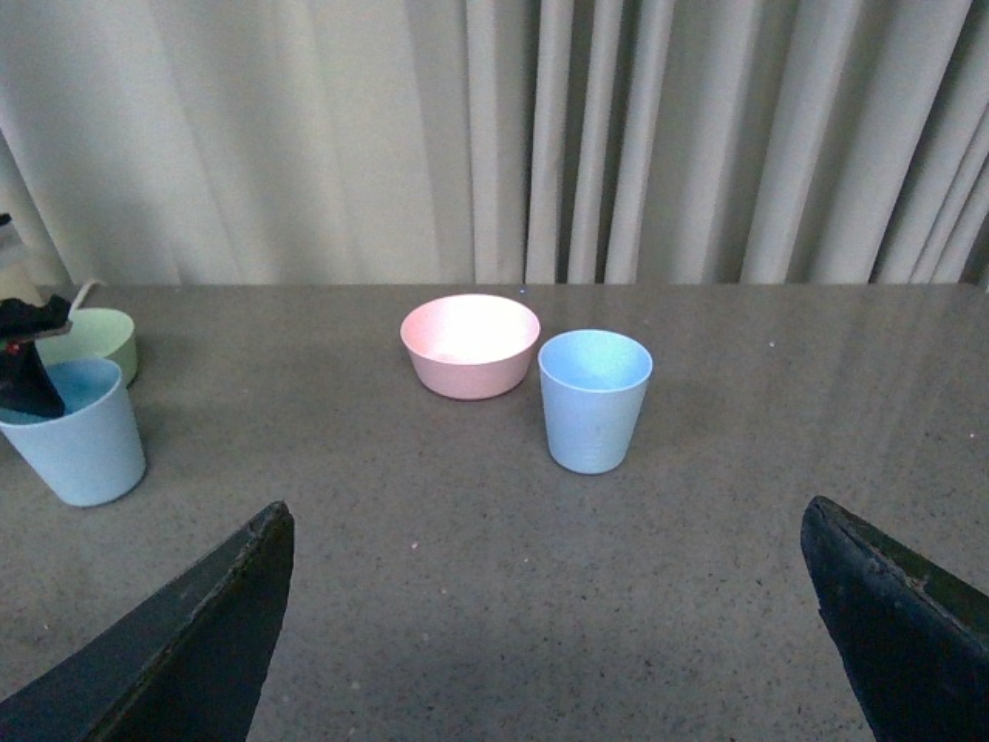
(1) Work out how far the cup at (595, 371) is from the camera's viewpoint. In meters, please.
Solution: It's roughly 0.459 m from the lens.
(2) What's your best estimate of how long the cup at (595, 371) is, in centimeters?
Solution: 10.5 cm end to end.
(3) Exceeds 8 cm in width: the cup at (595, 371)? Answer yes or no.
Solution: No.
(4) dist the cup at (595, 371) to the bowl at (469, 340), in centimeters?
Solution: Roughly 16.9 cm in a straight line.
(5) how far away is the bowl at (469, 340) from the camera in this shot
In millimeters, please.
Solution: Looks like 592 mm.
